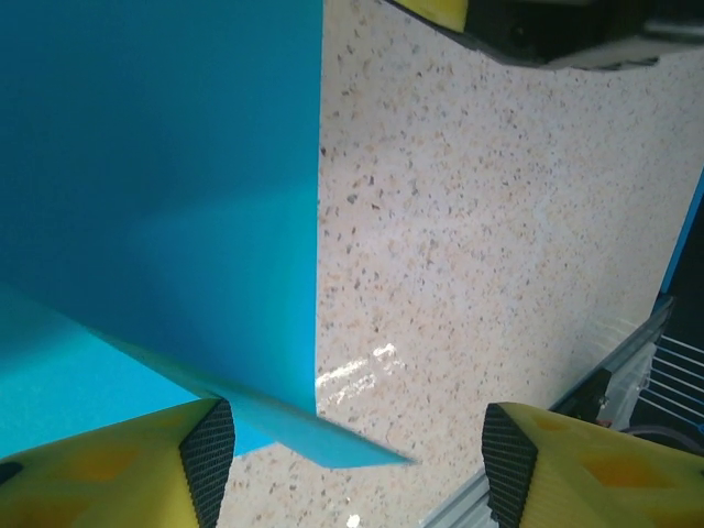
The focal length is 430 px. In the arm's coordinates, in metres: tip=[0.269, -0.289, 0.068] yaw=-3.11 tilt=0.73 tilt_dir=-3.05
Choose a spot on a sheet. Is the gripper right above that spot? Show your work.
Sheet: pixel (165, 165)
Where the gripper would land: (236, 317)
Offset right in the picture: about -0.013 m
Offset up in the picture: about 0.047 m
Picture right, in the arm's axes = (cos(yaw), sin(yaw)) = (cos(-3.11), sin(-3.11)) = (-1.000, -0.032)
Picture up, in the arm's axes = (-sin(yaw), cos(yaw)) = (0.032, -1.000)
Move = offset right * picture right + offset up * picture up = -0.013 * (-1.000, -0.032) + 0.047 * (0.032, -1.000) = (0.015, -0.047) m
Goal = tip + move = (0.269, -0.289) + (0.015, -0.047) = (0.284, -0.336) m
Length of the move = sqrt(0.015^2 + (-0.047)^2) = 0.049 m
Lined up (within 0.02 m)? 0.049 >= 0.02, so no
